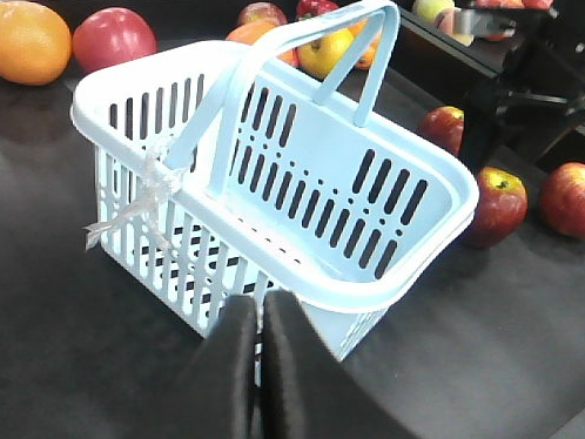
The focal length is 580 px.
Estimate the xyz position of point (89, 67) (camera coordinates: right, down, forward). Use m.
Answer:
(-0.234, -0.175, 0.647)

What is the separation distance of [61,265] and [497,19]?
428mm

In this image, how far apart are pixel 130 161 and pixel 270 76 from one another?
189 millimetres

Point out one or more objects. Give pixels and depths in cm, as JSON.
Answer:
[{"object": "basket", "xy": [449, 176], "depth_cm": 44.6}]

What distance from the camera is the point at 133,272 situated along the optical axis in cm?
46.0

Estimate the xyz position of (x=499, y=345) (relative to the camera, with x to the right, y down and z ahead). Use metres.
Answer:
(0.182, 0.111, 0.532)

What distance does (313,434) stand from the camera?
0.07 metres

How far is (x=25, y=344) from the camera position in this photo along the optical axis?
41.3cm

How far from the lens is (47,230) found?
49.7cm

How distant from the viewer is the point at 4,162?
1.803 feet

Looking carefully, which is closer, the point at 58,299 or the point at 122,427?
the point at 122,427

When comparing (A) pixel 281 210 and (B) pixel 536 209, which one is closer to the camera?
(A) pixel 281 210

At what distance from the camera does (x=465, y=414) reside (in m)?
0.47

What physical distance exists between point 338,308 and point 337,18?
0.576ft

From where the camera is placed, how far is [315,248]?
548 millimetres

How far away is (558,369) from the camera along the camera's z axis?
52.7cm

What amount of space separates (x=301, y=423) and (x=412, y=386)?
0.43 meters
